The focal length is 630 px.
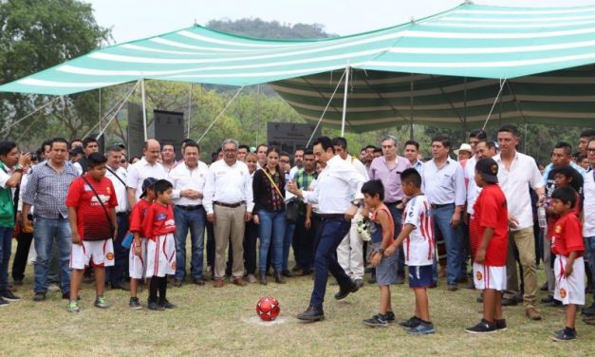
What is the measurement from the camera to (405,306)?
6355mm

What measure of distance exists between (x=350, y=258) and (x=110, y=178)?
2954mm

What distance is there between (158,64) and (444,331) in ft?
25.9

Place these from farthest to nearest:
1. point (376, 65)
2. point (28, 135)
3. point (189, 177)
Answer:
1. point (28, 135)
2. point (376, 65)
3. point (189, 177)

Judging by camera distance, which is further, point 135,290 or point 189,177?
point 189,177

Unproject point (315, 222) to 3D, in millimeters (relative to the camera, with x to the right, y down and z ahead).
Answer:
(240, 587, 8391)

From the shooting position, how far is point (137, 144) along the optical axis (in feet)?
35.2

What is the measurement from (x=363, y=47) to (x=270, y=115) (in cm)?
3752

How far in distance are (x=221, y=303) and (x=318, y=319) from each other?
4.02 ft

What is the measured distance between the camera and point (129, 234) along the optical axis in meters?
6.34

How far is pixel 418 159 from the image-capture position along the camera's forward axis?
8180mm

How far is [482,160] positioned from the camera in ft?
17.2

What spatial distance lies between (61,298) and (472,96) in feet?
31.7

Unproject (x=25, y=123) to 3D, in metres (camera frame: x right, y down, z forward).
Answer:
(-13.56, -2.72, 31.42)

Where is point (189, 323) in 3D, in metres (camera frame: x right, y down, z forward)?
(-0.97, 1.30, 5.66)

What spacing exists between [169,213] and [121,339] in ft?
5.05

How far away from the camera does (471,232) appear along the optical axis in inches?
217

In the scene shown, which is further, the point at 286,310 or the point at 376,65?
the point at 376,65

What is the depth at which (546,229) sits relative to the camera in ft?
21.2

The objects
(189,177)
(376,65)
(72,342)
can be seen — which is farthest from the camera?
(376,65)

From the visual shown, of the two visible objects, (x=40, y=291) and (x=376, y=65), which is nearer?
(x=40, y=291)

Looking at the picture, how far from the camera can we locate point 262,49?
1303 cm

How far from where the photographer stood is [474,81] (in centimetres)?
1256
